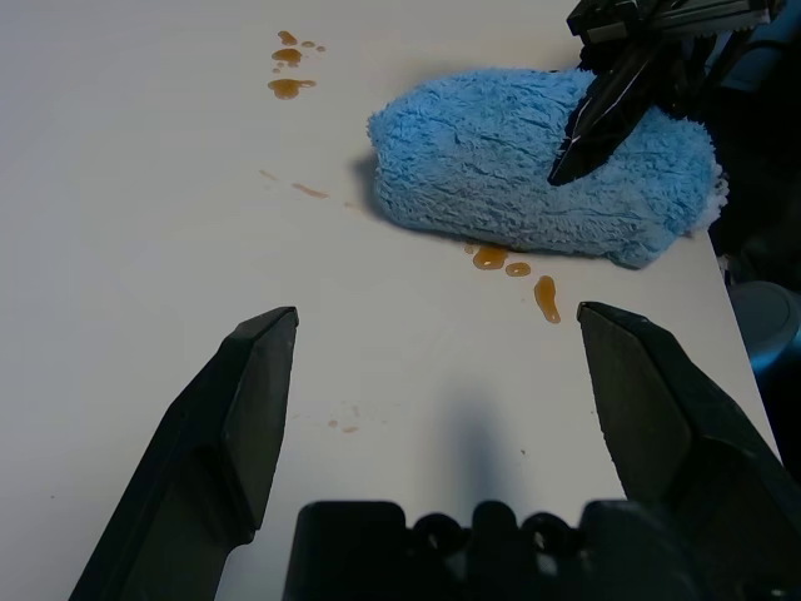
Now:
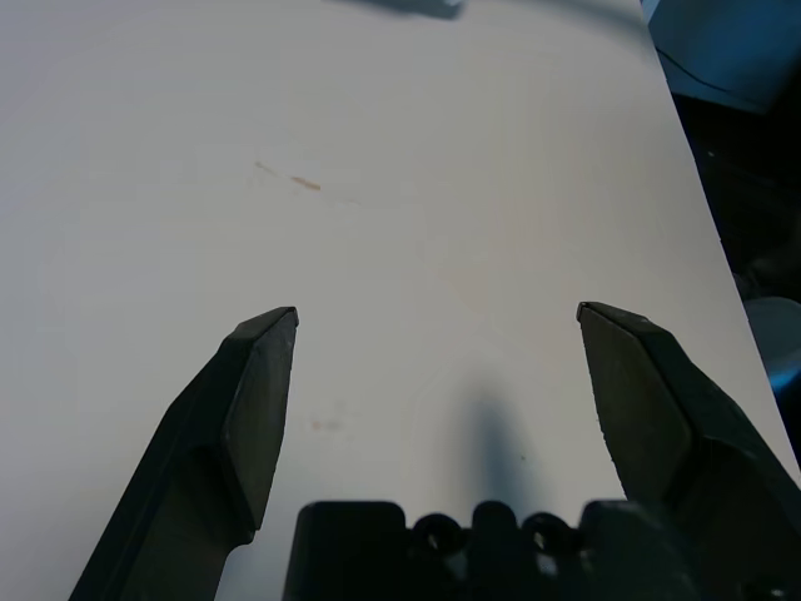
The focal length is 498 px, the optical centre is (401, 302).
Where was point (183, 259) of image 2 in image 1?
[189, 269]
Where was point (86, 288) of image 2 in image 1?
[98, 298]
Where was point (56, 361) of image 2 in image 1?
[71, 370]
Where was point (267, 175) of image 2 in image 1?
[269, 183]
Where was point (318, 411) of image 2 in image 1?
[320, 416]
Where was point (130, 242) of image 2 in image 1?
[138, 252]
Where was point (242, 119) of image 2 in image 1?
[244, 126]
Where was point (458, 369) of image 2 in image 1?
[454, 374]
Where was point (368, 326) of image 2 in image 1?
[367, 332]
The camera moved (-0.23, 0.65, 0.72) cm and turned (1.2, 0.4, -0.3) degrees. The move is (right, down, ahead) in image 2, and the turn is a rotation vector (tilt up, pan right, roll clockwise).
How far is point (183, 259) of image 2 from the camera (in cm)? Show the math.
Match in image 1: (189, 269)
Lens distortion: small
Without the rotation = (189, 269) rotated by (-1.2, -0.4, 0.3) degrees = (185, 278)
Disparity in y = 278 - 259 = 19 px
Pixels from centre = 278 - 302 = -24 px
Depth = (focal length * move down - pixels from centre * move ahead) / disparity = (498 * 0.65 - (-24) * 0.72) / 19 = (323.7 - (-17.28)) / 19 = 340.98 / 19 = 17.9 cm
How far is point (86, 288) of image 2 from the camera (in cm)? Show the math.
Match in image 1: (98, 298)
Lens distortion: small
Without the rotation = (98, 298) rotated by (-1.2, -0.4, 0.3) degrees = (93, 307)
Disparity in y = 307 - 288 = 19 px
Pixels from centre = 307 - 302 = 5 px
Depth = (focal length * move down - pixels from centre * move ahead) / disparity = (498 * 0.65 - 5 * 0.72) / 19 = (323.7 - 3.6) / 19 = 320.1 / 19 = 16.8 cm
